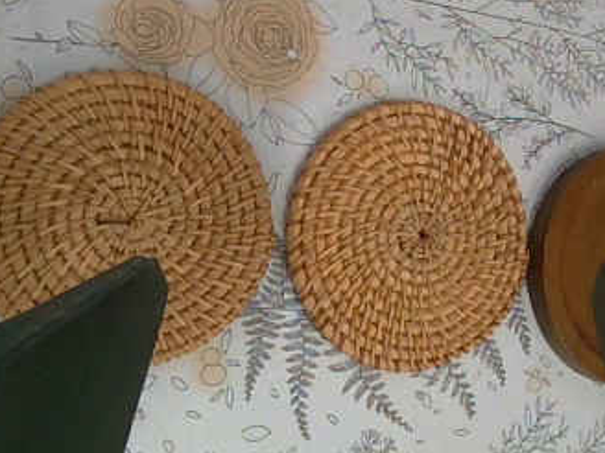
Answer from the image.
### Tell me how far into the scene the point at [218, 352] sits, measured from the camera. (Unit: centimetres) No need to be exact.
26

### How far away from the viewer does the point at [283, 111] sit in centimetres? No need to be exact.
27

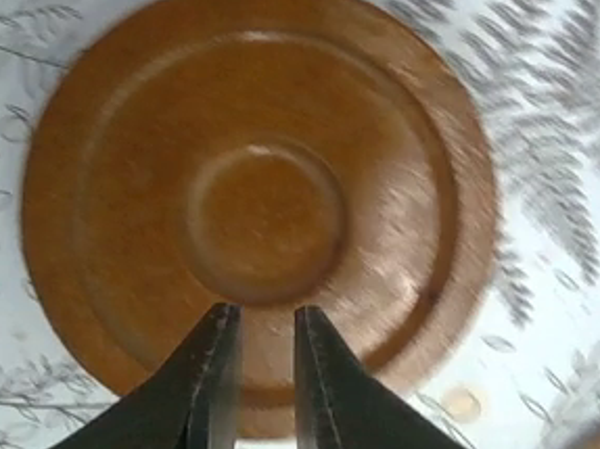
### Tell me how far into the scene the point at [404, 7] sits, measured from the camera. (Unit: centimetres) No need to be exact.
18

### How far away from the viewer does the point at [592, 11] sit in centimetres? No need to be exact.
18

